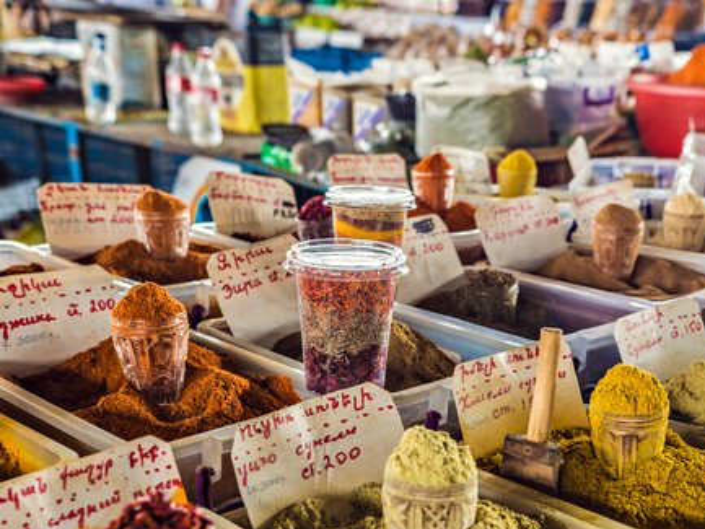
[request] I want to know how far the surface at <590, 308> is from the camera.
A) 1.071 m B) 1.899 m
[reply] B
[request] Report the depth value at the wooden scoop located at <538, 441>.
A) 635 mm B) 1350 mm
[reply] B
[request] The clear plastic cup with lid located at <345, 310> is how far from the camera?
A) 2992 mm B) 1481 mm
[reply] B
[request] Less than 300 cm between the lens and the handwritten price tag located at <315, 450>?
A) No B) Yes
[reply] B
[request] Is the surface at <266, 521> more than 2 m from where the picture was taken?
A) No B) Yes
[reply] A
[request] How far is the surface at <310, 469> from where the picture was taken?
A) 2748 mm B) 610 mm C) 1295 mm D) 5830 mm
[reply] C
